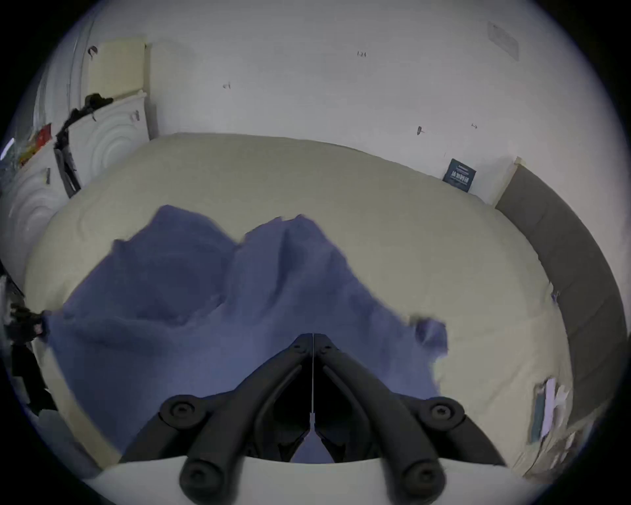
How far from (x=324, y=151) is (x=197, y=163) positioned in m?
0.46

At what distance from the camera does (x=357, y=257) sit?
27.8 cm

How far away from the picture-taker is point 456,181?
2.487 ft

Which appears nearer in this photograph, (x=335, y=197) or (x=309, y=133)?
(x=335, y=197)

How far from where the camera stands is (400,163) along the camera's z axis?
2.577ft

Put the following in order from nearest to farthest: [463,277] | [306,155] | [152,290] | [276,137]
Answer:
[152,290], [463,277], [306,155], [276,137]

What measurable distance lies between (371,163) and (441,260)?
483 millimetres

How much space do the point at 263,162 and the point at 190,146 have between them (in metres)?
0.43

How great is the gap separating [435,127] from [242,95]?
94.1 centimetres

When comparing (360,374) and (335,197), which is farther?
(335,197)

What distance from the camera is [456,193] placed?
626mm

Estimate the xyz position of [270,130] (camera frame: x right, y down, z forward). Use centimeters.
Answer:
(-22.6, -61.1, 78.4)

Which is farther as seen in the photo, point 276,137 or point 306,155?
point 276,137

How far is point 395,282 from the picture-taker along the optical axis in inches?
10.07

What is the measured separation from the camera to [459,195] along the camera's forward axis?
2.035ft

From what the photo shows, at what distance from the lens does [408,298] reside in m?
0.24

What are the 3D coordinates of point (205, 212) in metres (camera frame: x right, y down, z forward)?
(-0.199, -0.072, 0.297)

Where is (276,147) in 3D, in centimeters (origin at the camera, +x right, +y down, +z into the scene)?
(-14.6, -39.3, 61.9)

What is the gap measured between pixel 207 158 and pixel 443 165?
1.03m

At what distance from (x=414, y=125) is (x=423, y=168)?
221 mm

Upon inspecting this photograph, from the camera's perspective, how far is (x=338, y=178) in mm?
473

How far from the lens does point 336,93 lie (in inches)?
24.52

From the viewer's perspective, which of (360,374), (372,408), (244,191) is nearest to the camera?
(372,408)
